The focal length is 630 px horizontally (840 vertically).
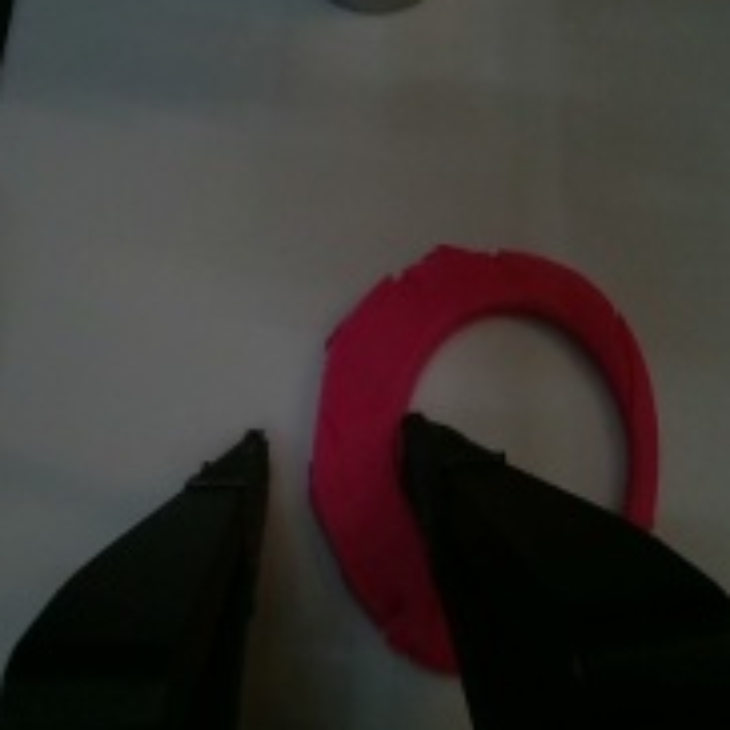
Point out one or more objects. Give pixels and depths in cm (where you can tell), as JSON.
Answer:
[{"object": "white cutting board", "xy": [122, 214], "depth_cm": 15.7}, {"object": "red dough ring", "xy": [515, 407]}]

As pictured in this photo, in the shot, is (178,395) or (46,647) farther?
(178,395)

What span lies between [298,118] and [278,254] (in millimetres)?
30

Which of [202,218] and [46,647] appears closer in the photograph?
[46,647]

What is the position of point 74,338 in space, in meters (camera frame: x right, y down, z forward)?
(-0.071, -0.005, 0.148)

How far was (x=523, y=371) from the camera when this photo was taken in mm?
157

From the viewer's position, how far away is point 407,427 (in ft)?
0.476

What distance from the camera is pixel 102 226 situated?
0.509 feet

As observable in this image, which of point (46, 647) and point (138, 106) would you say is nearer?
point (46, 647)

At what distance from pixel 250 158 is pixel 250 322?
3.4 cm

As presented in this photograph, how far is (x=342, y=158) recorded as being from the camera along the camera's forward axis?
16.6 centimetres

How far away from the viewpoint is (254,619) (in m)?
0.139

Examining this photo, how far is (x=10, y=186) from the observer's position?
0.154 meters

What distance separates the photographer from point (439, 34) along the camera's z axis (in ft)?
0.579

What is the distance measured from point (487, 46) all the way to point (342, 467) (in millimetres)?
98

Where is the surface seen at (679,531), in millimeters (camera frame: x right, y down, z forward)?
(75, 30, 154)

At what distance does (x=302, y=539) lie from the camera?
14.4cm

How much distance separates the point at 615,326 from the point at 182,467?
108 millimetres
